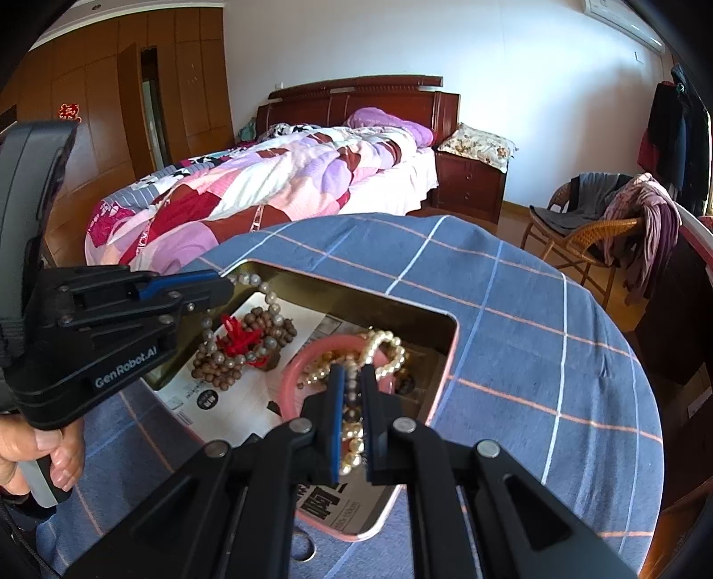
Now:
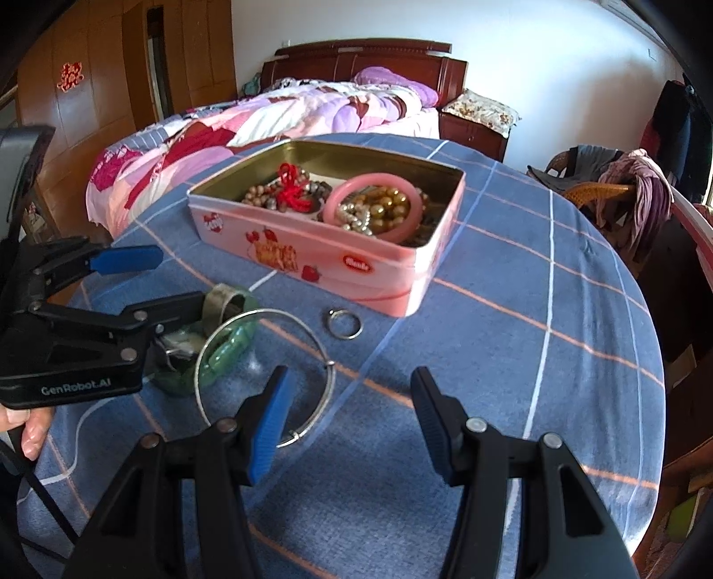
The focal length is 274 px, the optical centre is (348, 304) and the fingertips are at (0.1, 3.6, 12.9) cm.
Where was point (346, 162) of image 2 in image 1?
[315, 285]
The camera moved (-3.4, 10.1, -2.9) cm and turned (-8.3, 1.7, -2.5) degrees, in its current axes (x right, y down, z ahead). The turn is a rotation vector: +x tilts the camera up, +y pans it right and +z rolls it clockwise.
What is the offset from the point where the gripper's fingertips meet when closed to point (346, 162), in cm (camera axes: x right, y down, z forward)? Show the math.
Match in image 1: (315, 285)
Lens distortion: too large to triangulate
Depth ≈ 25.7 cm
Right of the camera ≈ -0.1 cm
Down from the camera ≈ -14.7 cm
From the fingertips = (right, down, depth) - fingertips = (-0.1, -14.7, 25.7) - (0.1, 3.6, 12.9) = (-0.2, -18.3, 12.8) cm
Between the fingers? no
